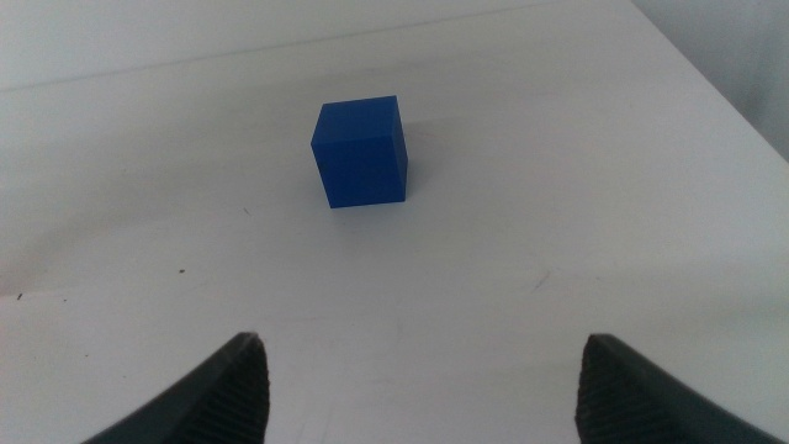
How far is the blue cube near 358,137 displaced sideways from the gripper fingers, in inches? No need to be exact. Answer: left by 1 inch
Suppose you drive the end effector forward by 20 inches. Would you still come up short of the blue cube near 358,137? (yes/no) Answer: no
